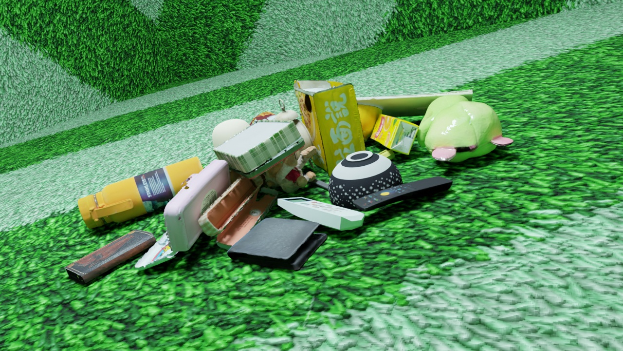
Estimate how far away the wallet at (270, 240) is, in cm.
61.6
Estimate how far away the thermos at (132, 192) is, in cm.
85.7
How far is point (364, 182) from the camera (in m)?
0.683
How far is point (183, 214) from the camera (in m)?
0.666
